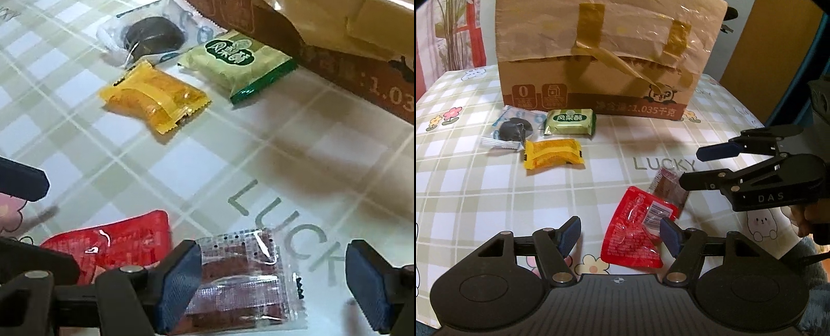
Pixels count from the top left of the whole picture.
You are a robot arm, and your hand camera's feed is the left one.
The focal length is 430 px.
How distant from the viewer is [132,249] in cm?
20.4

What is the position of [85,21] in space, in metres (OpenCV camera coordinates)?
(-0.121, -0.139, 0.393)

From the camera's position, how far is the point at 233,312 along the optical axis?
180 mm

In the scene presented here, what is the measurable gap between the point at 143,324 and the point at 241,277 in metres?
0.120

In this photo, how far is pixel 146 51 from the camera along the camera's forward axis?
0.305 metres

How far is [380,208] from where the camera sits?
0.655 feet

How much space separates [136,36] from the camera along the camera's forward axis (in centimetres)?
31.9

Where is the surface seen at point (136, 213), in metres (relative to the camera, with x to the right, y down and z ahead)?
(-0.038, 0.024, 0.230)

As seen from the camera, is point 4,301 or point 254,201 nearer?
point 4,301

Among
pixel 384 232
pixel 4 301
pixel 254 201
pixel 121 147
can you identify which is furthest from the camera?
pixel 121 147

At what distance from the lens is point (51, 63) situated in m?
0.353

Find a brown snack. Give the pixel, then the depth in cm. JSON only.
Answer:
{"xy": [245, 288], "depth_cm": 18.6}

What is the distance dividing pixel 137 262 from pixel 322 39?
0.128m

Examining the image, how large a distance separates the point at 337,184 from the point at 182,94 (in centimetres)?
11.3

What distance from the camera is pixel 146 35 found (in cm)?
31.2

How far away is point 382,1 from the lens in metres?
0.137

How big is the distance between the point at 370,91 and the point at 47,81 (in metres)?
0.249

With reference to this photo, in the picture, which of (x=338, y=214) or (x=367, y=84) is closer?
(x=338, y=214)
